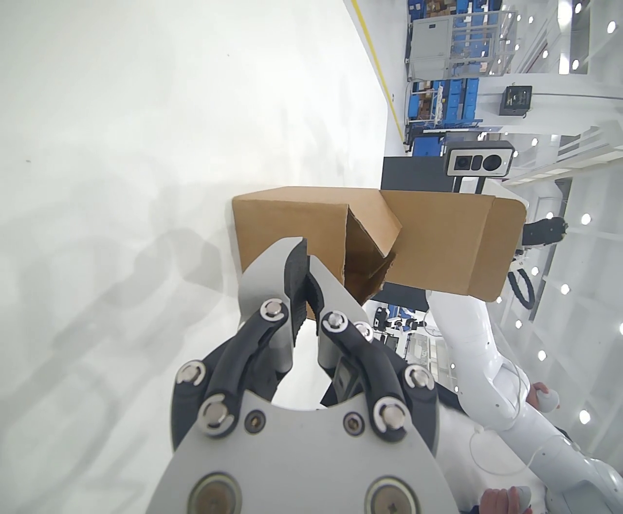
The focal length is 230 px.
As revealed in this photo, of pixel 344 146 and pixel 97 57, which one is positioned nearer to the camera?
pixel 97 57

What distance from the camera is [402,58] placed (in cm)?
424.5

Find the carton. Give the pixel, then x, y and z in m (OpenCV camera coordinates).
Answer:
(291, 228), at (-0.008, -0.020, 0.146)

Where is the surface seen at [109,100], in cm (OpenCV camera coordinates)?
(-8.1, -6.6, 8.9)

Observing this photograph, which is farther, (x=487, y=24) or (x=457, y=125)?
(x=457, y=125)

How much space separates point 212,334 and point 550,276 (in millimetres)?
7029

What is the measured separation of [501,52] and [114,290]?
755.2 centimetres

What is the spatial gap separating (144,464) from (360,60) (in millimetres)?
508

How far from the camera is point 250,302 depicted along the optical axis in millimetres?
90

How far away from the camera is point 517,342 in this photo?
565.7 centimetres

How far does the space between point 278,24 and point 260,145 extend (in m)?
0.10

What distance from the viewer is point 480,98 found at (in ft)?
19.24

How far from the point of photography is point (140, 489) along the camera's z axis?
12.2 cm

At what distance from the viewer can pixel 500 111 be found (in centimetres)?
581.2

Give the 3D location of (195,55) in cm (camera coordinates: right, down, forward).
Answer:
(-5.9, -11.1, 11.9)

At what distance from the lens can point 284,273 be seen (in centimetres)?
9.6

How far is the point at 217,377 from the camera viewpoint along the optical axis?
2.54 inches

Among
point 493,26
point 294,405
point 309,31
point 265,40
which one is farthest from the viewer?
point 493,26
